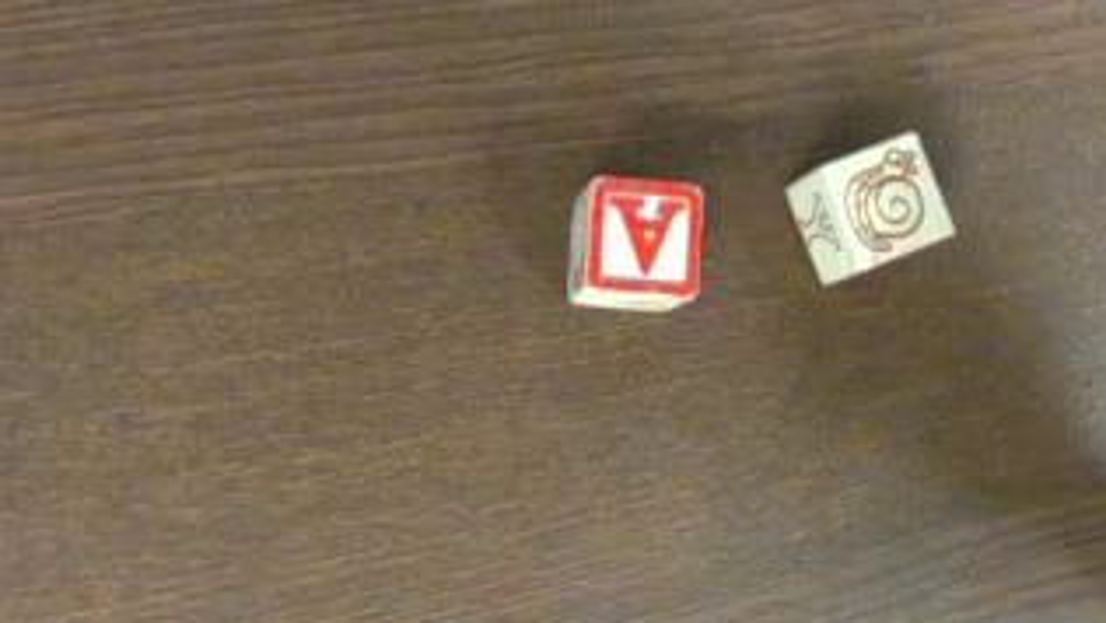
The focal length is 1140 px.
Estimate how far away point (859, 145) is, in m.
0.336
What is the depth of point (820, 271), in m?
0.322
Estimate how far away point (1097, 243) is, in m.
0.347
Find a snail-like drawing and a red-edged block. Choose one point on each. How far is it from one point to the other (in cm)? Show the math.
Snail-like drawing: at (883, 190), depth ≈ 30.4 cm
Red-edged block: at (635, 236), depth ≈ 29.3 cm
Gap in the image plane ≈ 6.9 cm
Depth gap = 30.4 − 29.3 = 1.1 cm
Straight-line distance = √(gap in the image plane² + depth gap²) = √(6.9² + 1.1²) = 7.0 cm
